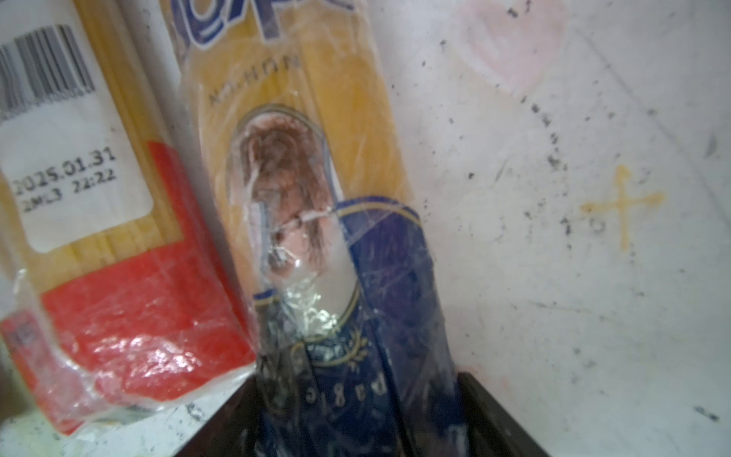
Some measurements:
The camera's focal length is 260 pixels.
**Question:** How far would the fingers have to move in a straight line to touch the white label at pixel 69,167 in millimeters?
**Answer:** About 114 millimeters

